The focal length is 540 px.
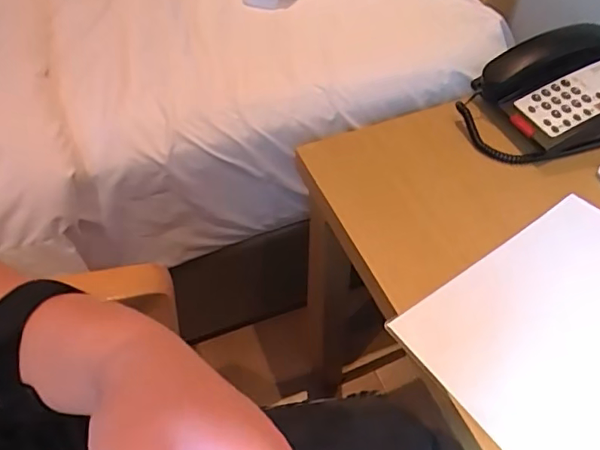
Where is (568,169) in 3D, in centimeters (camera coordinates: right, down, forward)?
(34.7, -7.2, 68.1)

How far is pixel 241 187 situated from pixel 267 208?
77 millimetres

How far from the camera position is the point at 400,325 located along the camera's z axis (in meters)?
0.549

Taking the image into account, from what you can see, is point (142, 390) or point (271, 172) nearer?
point (142, 390)

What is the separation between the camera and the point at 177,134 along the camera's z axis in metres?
0.753

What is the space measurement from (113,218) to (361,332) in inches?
24.53

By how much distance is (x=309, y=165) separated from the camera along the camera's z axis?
0.716 m

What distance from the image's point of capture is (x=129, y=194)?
0.754 metres

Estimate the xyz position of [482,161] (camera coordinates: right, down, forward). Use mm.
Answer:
(240, -84, 696)

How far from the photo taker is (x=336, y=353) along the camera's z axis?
3.970 ft

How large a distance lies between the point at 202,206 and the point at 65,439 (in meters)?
0.431

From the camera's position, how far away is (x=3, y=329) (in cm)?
29.2

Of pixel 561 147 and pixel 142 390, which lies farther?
pixel 561 147

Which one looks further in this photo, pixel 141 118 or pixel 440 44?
pixel 440 44

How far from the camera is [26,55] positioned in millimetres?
845

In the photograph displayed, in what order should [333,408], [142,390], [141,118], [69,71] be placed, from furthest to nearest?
[69,71]
[141,118]
[333,408]
[142,390]

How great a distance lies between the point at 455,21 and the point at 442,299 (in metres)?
0.524

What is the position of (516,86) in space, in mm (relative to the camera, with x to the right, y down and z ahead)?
(298, -191, 721)

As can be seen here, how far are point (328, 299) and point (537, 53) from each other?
65.6cm

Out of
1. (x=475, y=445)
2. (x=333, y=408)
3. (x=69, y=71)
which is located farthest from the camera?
(x=69, y=71)

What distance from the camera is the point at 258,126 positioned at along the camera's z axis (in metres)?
0.791

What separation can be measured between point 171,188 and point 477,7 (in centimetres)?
58.0

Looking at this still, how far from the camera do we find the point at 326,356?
121.7 centimetres
